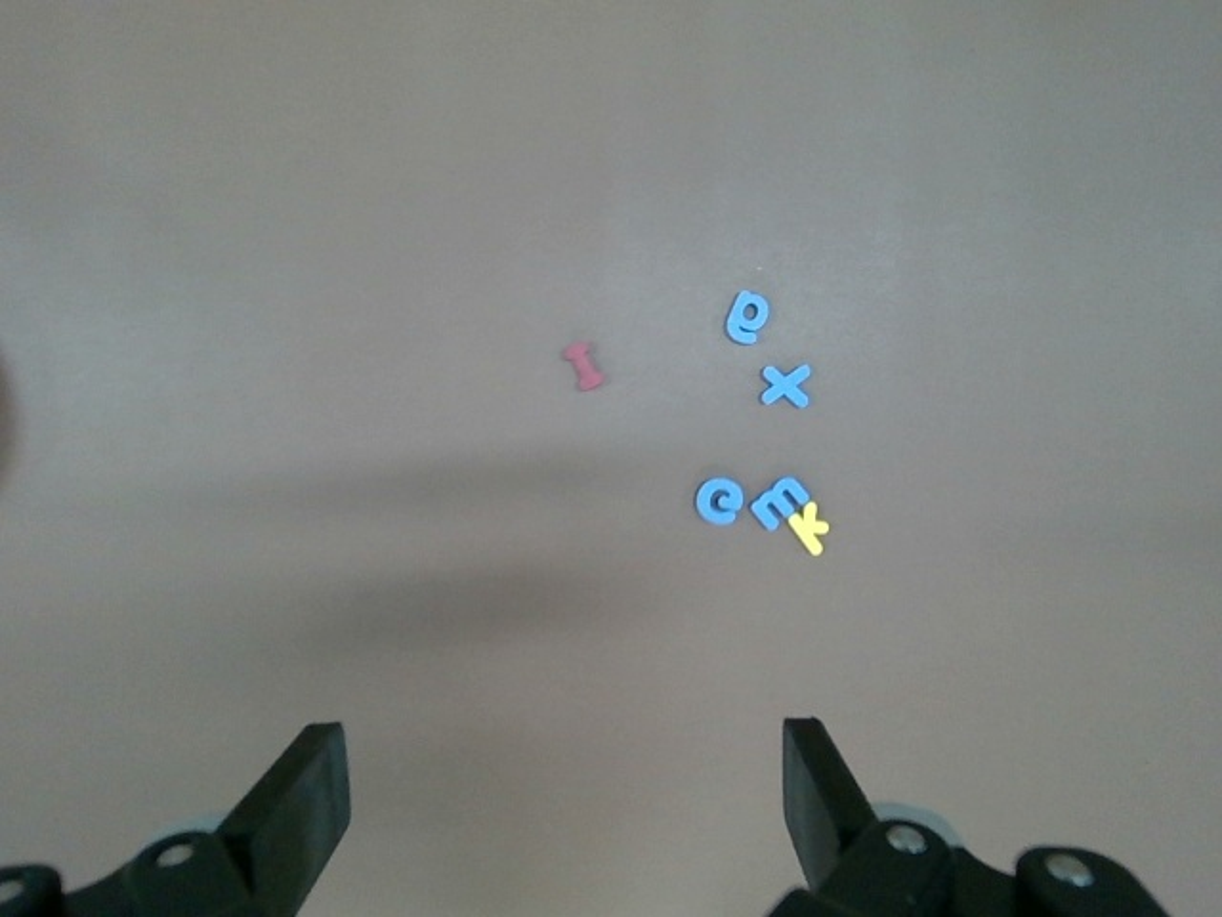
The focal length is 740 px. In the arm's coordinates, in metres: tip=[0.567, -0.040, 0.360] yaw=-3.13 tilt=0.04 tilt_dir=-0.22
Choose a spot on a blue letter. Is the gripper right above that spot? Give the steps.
Blue letter: at (718, 497)
Spot straight below the gripper: (615, 492)
Offset right in the image ≈ 0.072 m
Offset up in the image ≈ -0.004 m
Image right, in the arm's axes = (cos(yaw), sin(yaw)) = (cos(-3.13), sin(-3.13)) = (-1.000, -0.012)
Image up, in the arm's axes = (-sin(yaw), cos(yaw)) = (0.012, -1.000)
Move = offset right * image right + offset up * image up = 0.072 * (-1.000, -0.012) + (-0.004) * (0.012, -1.000) = (-0.072, 0.003) m
Goal = tip + move = (0.567, -0.040) + (-0.072, 0.003) = (0.495, -0.037) m
Length of the move = sqrt((-0.072)^2 + 0.003^2) = 0.072 m
Lined up (within 0.02 m)? 0.072 >= 0.02, so no
